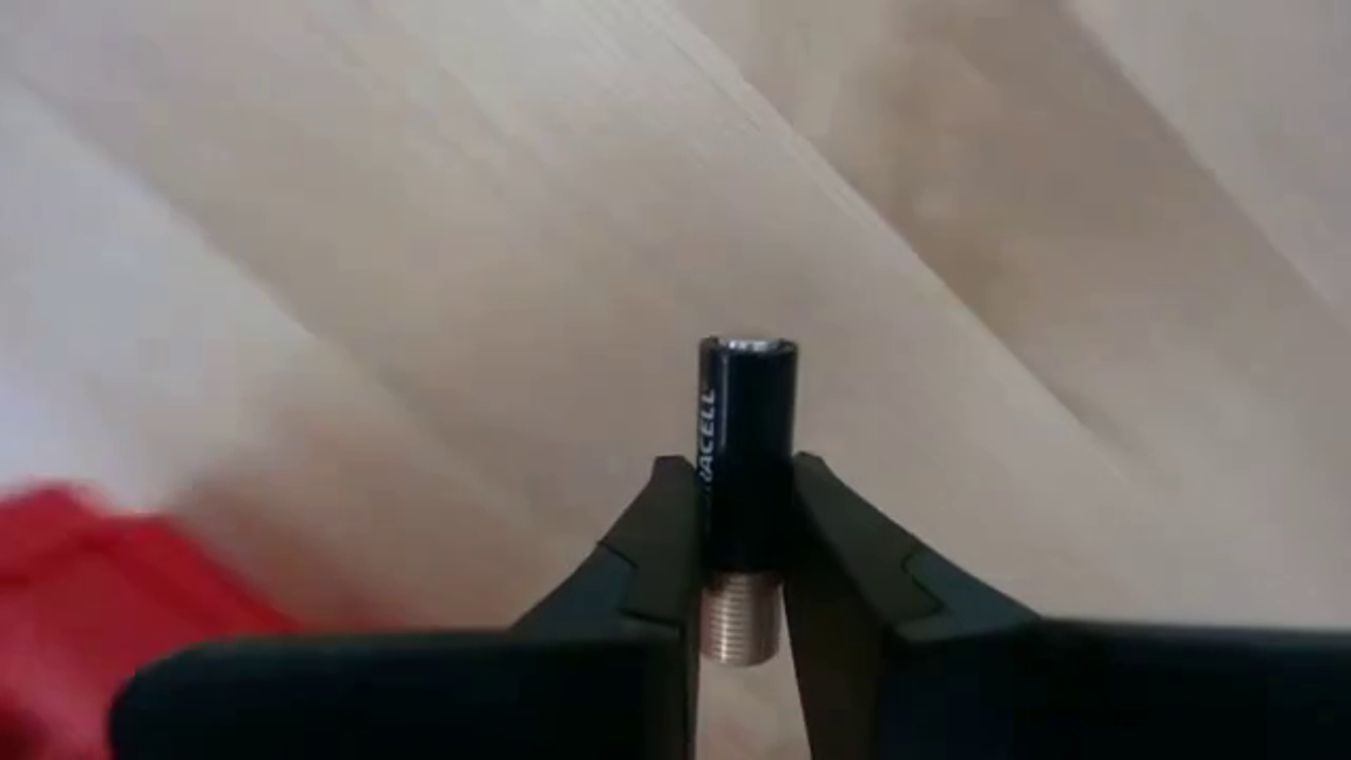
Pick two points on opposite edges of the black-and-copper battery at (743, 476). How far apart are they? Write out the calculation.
Actual size ~ 4.5 cm
Edges: (737, 666), (749, 339)
Apparent size = sqrt((749 - 737)**2 + (666 - 339)**2) = 327 px
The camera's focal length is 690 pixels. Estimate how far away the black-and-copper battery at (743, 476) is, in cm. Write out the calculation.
Distance from the camera = focal length * actual size / apparent size = 690 * 4.5 / 327 = 9.5 cm
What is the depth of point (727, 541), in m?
0.092
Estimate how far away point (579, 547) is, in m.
0.149
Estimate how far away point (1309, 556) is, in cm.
14.6
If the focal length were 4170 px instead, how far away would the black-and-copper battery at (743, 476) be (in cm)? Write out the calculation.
Distance from the camera = focal length * actual size / apparent size = 4170 * 4.5 / 327 = 57.4 cm
